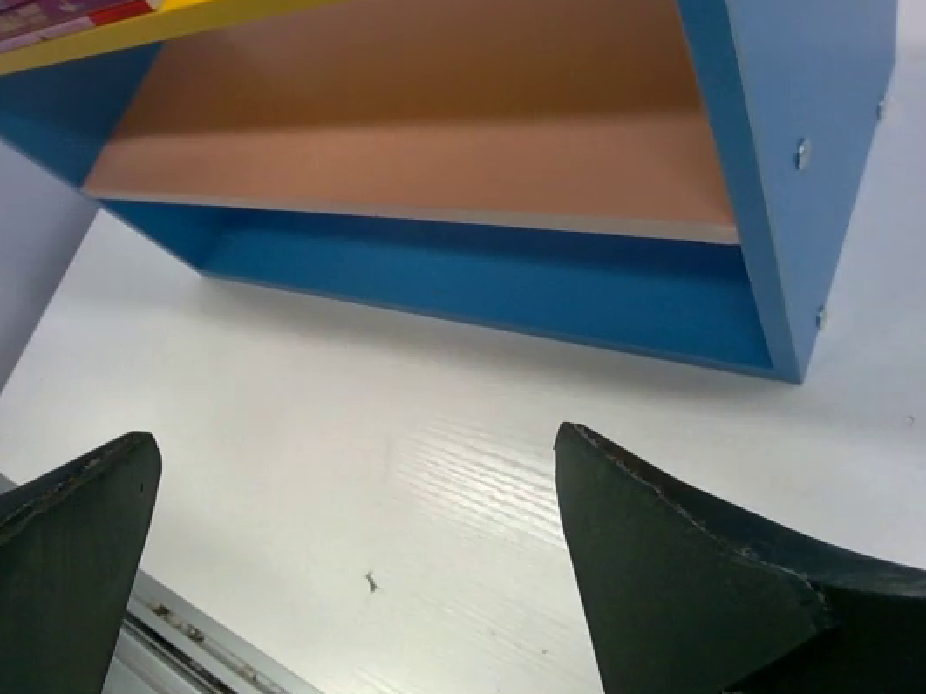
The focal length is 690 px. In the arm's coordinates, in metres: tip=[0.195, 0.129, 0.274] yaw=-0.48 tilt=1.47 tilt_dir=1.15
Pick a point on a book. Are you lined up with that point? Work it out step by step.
Book: pixel (133, 9)
Going straight down, the gripper lands at: (657, 635)
Error right in the image ≈ -0.081 m
Error up in the image ≈ 0.193 m
Image right, in the arm's axes = (cos(yaw), sin(yaw)) = (cos(-0.48), sin(-0.48)) = (0.887, -0.462)
Image up, in the arm's axes = (-sin(yaw), cos(yaw)) = (0.462, 0.887)
Move = error right × image right + error up × image up = -0.081 × (0.887, -0.462) + 0.193 × (0.462, 0.887) = (0.017, 0.209) m
Goal = tip + move = (0.195, 0.129) + (0.017, 0.209) = (0.212, 0.338) m
Distance to move = √(0.017² + 0.209²) = 0.210 m
Lined up (within 0.02 m)? 0.210 ≥ 0.02, so no
